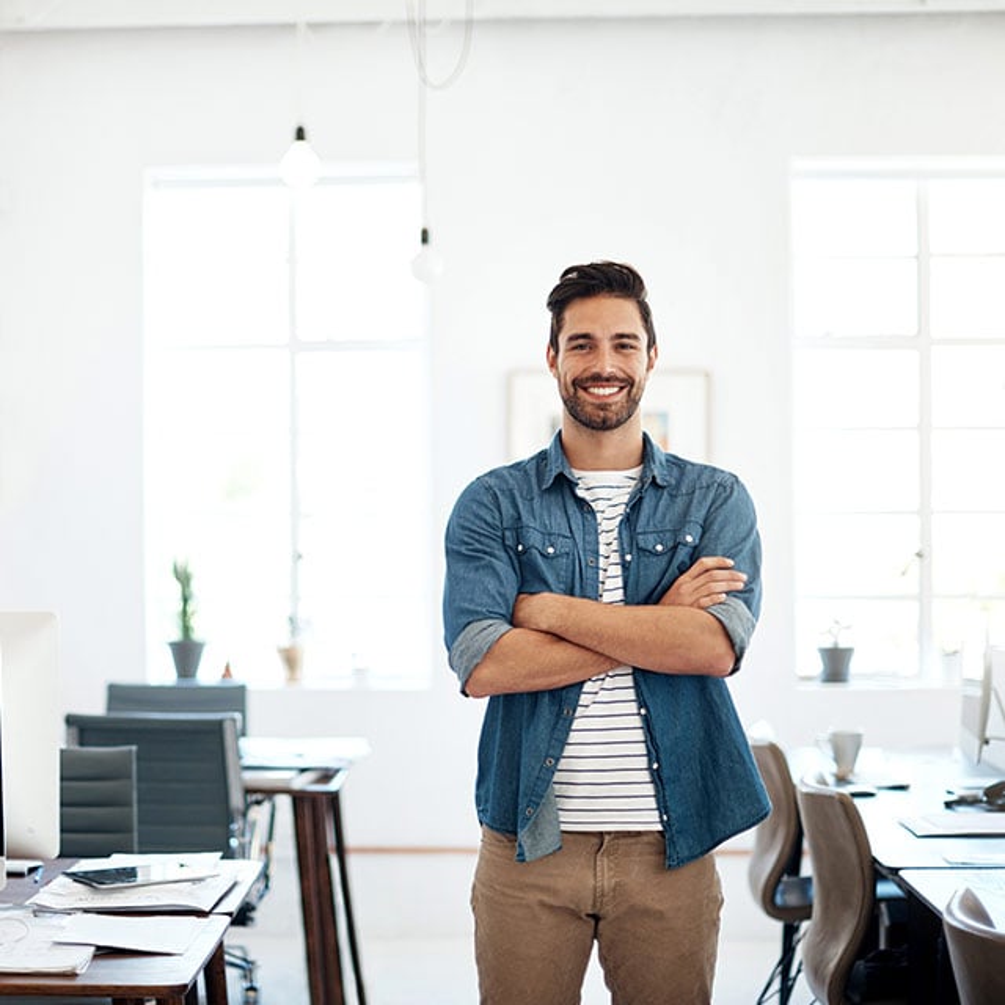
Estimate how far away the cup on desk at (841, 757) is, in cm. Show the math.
Endpoints: (843, 729), (843, 785)
Actual span ≈ 15.3 cm
Span in the image = 785 − 729 = 56 px
Focal length ≈ 1390 px
Depth = focal length × actual span / span in the image = 1390 × 15.3 / 56 = 379.8 cm
